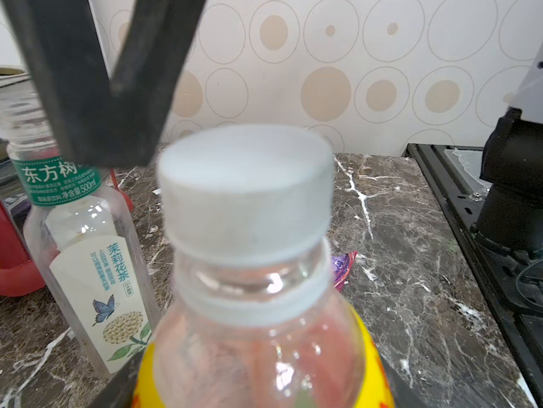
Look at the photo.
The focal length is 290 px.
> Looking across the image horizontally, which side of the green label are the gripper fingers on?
Right.
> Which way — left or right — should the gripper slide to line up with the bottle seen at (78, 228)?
Left.
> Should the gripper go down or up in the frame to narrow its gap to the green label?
Up.
